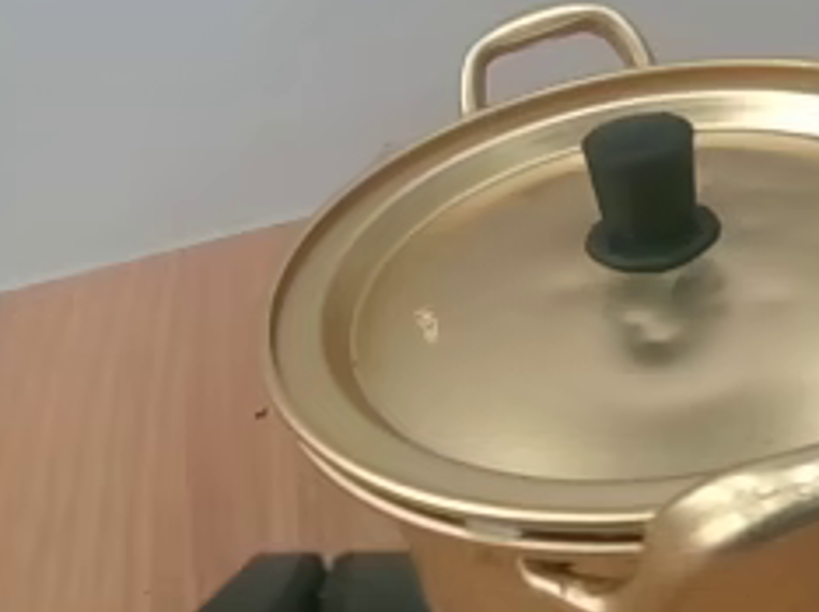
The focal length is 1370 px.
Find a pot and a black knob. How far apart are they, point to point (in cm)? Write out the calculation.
Pot: at (680, 351), depth ≈ 25.8 cm
Black knob: at (656, 229), depth ≈ 27.9 cm
Gap in the image plane ≈ 2.5 cm
Depth gap = 27.9 - 25.8 = 2.1 cm
Straight-line distance = √(gap in the image plane² + depth gap²) = √(2.5² + 2.1²) = 3.3 cm
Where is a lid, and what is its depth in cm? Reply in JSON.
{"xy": [530, 333], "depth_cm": 27.3}
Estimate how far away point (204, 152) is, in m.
0.487
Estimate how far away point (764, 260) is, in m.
0.276
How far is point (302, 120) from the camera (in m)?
0.486
